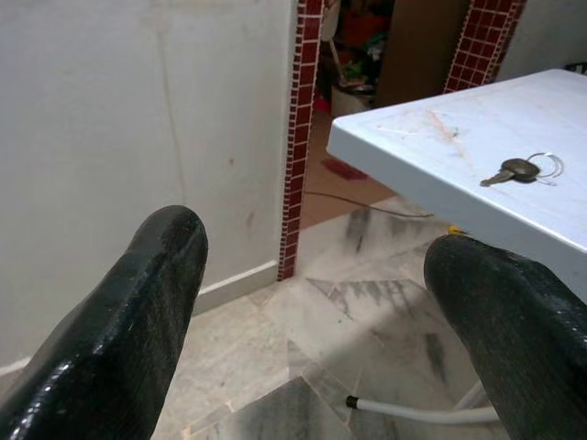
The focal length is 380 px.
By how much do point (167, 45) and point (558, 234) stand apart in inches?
27.13

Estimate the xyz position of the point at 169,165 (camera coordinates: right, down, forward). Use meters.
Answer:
(-0.274, -0.119, 0.816)

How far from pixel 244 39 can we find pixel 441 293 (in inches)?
31.64

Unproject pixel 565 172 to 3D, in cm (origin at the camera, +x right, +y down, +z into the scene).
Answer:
(30.7, -5.3, 41.7)

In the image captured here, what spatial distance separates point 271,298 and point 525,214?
0.898m

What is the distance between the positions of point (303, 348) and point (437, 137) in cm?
72.7

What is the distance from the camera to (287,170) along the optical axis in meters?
0.995

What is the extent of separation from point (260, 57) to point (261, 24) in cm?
6.6

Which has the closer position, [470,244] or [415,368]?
[470,244]

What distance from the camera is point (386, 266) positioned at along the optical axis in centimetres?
132.7

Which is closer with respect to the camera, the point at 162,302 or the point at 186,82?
the point at 162,302

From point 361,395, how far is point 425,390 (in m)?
0.167

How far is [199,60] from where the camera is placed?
74.6cm

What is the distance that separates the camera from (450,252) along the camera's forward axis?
0.307ft

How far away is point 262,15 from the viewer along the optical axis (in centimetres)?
77.7

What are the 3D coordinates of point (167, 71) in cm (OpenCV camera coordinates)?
(-24.5, -28.8, 72.0)

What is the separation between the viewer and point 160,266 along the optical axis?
0.072 metres

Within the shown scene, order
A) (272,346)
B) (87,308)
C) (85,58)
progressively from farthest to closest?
(272,346), (85,58), (87,308)

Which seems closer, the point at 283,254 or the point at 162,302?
the point at 162,302

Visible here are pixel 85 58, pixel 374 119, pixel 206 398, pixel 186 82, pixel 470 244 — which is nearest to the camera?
pixel 470 244

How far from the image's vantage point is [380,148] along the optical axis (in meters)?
0.429

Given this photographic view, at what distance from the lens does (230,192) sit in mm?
943

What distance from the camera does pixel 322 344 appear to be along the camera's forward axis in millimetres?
1032
